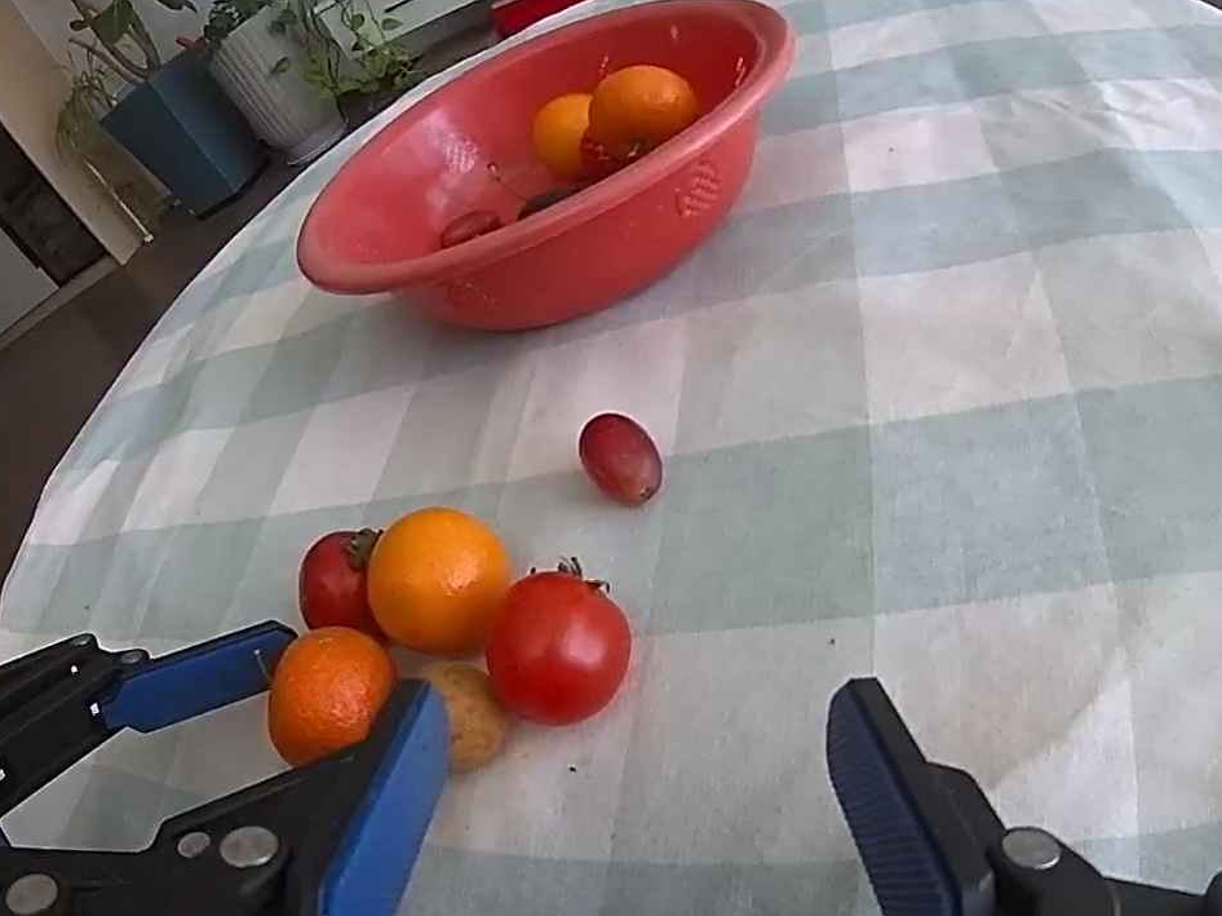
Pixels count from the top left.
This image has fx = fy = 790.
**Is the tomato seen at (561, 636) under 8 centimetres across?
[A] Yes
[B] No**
A

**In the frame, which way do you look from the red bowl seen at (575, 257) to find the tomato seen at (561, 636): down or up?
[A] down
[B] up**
A

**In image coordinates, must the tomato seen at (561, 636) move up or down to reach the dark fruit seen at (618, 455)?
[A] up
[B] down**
A

